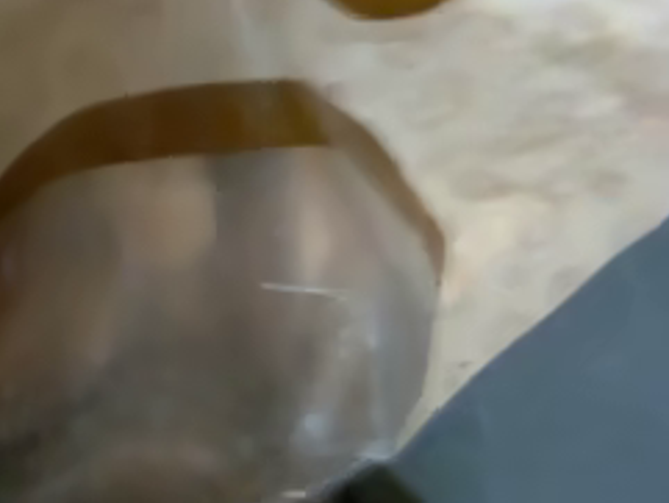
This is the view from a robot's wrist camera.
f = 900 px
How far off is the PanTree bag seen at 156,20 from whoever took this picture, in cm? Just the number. 8.4
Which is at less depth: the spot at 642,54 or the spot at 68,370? spot at 68,370
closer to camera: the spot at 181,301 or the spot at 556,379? spot at 181,301
